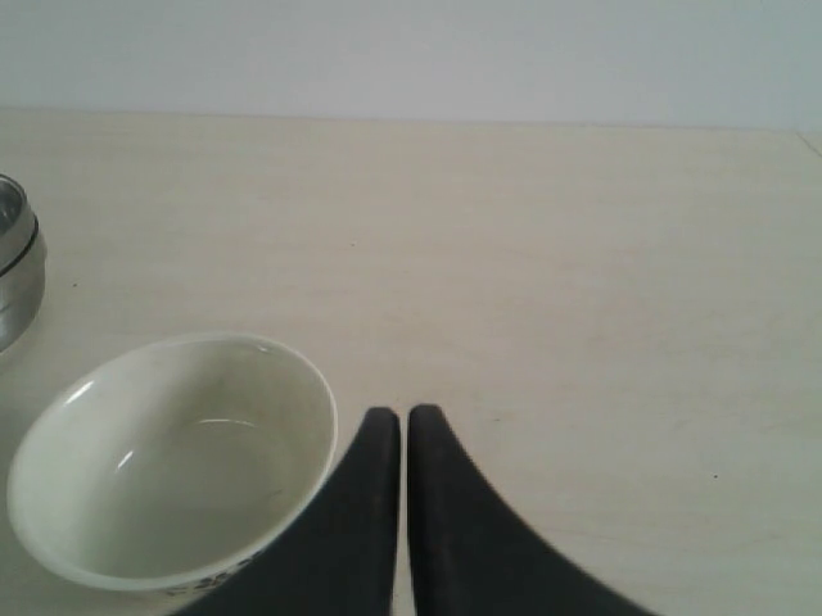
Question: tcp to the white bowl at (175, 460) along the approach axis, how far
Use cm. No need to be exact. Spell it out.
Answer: sixteen centimetres

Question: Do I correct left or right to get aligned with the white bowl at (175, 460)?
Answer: left

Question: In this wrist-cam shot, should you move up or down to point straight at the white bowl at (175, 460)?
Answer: down

